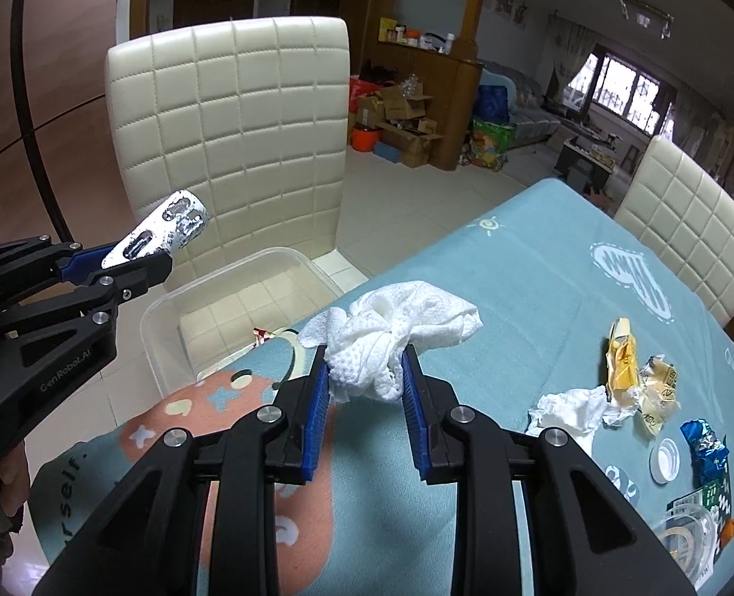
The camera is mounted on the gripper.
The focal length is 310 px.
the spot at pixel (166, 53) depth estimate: 24.9 cm
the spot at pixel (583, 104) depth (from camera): 360.0 cm
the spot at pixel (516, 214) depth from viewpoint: 34.9 cm
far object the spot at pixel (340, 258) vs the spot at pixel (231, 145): The spot at pixel (340, 258)
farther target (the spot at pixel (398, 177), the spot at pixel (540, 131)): The spot at pixel (540, 131)
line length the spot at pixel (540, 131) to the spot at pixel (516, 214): 380.9 cm
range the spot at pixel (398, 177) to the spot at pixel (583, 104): 460.4 cm
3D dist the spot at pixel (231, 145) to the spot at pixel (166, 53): 18.8 cm
